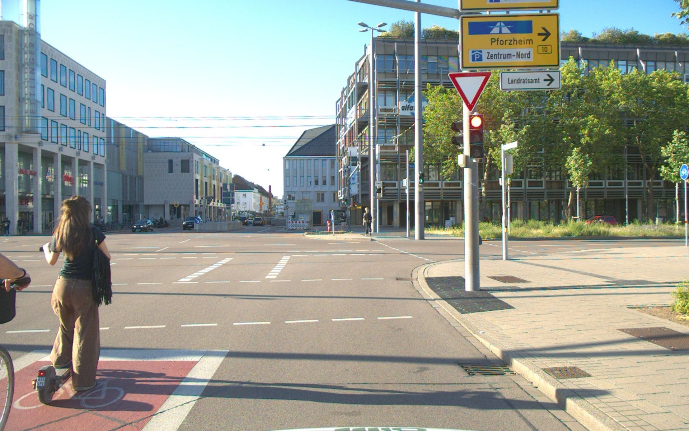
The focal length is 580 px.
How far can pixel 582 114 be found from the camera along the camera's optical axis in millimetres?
60724

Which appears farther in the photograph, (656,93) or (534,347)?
(656,93)

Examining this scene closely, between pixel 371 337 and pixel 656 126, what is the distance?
58.7 meters

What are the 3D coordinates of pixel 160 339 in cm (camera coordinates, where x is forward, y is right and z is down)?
(692, -226, 145)

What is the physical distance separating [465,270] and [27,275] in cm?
1263

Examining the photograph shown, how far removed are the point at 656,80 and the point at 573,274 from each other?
53185 mm

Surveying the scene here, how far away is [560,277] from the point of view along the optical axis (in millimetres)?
13015

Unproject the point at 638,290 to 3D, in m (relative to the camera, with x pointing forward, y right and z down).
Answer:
(10.38, 5.16, 1.34)

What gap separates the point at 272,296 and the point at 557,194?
63.7 metres

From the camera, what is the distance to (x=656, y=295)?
970 centimetres

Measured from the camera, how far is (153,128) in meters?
36.2

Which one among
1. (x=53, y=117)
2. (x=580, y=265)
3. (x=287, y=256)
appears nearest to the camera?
(x=580, y=265)

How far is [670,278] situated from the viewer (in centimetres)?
1229

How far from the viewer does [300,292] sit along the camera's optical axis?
36.3 feet

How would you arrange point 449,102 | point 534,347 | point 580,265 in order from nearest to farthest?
point 534,347 < point 580,265 < point 449,102

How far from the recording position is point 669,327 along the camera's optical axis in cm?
720

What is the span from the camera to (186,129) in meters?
36.2

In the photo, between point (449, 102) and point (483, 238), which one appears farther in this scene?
point (449, 102)

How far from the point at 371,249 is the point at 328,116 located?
522 inches

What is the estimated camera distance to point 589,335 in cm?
699

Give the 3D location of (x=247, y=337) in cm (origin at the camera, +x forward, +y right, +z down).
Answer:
(709, -126, 146)

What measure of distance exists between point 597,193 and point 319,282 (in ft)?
210

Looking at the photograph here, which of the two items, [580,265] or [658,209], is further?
[658,209]
